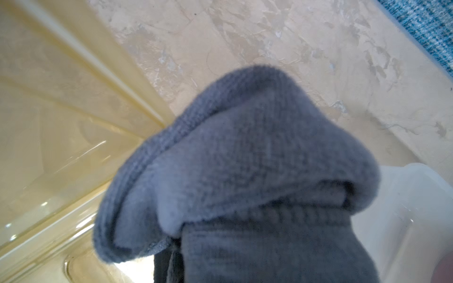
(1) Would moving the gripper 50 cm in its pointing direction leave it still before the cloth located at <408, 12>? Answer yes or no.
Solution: No
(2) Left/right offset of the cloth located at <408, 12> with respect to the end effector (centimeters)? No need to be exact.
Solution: right by 26
